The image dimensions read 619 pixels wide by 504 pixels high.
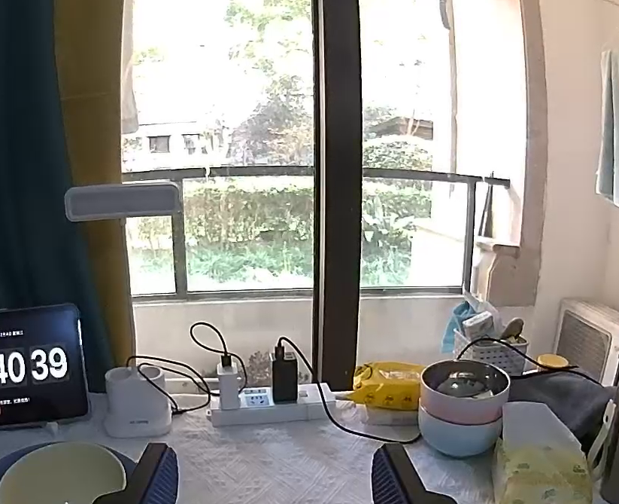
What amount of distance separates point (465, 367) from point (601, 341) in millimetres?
1918

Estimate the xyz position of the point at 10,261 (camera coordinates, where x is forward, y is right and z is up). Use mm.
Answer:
(621, -466, 2)

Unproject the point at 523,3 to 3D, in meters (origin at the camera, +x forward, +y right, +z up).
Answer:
(2.079, 1.165, 1.396)

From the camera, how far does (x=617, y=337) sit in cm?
187.6

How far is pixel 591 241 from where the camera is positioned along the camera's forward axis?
235.2 cm

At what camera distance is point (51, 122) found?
545mm

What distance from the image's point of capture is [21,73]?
53.3cm

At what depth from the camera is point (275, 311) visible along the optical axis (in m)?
2.21

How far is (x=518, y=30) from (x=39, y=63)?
239.5 centimetres

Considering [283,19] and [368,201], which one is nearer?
[283,19]

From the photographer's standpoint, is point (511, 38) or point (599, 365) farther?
point (511, 38)

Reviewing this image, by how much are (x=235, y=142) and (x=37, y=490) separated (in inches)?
76.78

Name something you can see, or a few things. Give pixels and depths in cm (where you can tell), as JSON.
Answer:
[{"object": "pink bowl", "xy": [465, 392]}, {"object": "tablet clock", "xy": [10, 369], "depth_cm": 56.8}, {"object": "light blue bowl", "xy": [462, 433], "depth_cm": 51.0}, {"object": "tissue pack", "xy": [544, 474], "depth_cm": 42.2}]

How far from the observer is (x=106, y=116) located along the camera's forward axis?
59.4 centimetres

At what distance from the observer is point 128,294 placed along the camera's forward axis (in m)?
0.68

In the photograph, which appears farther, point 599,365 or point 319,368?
point 599,365

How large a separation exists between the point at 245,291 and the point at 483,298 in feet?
4.10

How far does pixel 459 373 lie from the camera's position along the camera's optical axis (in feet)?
1.93
